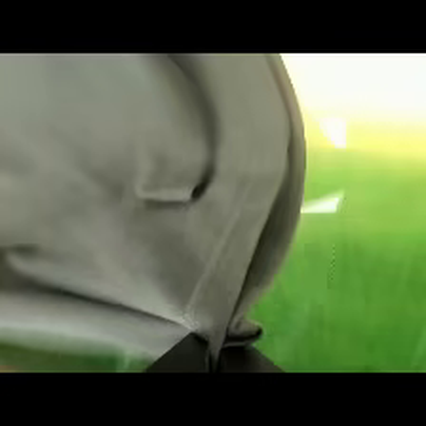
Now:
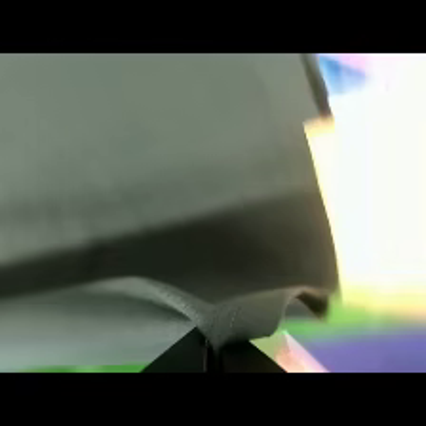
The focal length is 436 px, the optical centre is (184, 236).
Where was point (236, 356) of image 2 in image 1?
on the gripper
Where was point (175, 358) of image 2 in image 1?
on the gripper
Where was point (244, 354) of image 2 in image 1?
on the gripper
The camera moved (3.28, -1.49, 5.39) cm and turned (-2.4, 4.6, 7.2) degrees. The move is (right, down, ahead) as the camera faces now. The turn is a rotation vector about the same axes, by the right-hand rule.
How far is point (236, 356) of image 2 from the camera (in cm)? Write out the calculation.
Same point in image 1: it moves with the camera, so can't triangulate
Depth: about 15.1 cm
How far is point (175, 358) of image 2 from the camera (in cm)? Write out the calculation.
Same point in image 1: it moves with the camera, so can't triangulate
Depth: about 14.6 cm
